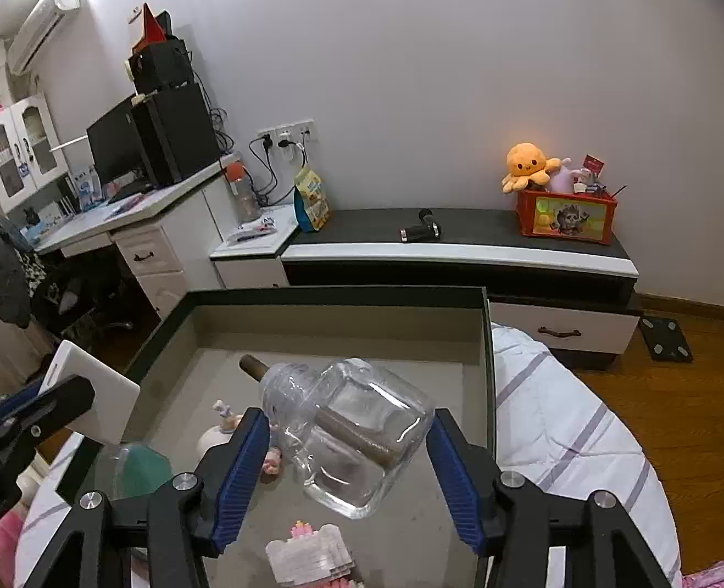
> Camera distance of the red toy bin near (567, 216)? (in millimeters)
approximately 897 millimeters
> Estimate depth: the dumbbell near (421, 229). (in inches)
approximately 40.4 inches
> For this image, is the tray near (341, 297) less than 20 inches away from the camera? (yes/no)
yes
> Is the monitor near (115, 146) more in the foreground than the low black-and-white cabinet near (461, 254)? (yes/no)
no
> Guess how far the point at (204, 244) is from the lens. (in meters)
approximately 1.138 meters
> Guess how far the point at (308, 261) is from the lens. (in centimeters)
approximately 108.3 centimeters
